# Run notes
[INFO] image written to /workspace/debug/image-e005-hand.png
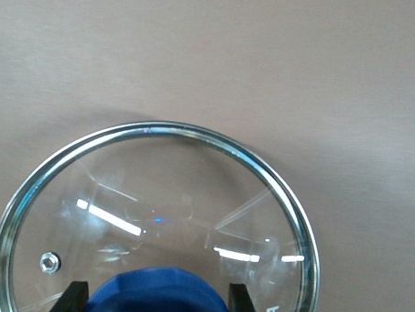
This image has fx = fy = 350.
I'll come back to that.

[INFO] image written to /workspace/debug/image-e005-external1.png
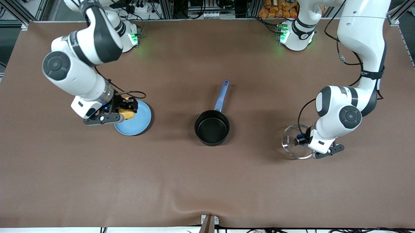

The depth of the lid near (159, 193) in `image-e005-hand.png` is 21 cm.
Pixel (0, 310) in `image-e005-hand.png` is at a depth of 17 cm.
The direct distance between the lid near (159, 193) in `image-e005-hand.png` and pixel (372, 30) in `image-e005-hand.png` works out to 16 cm.
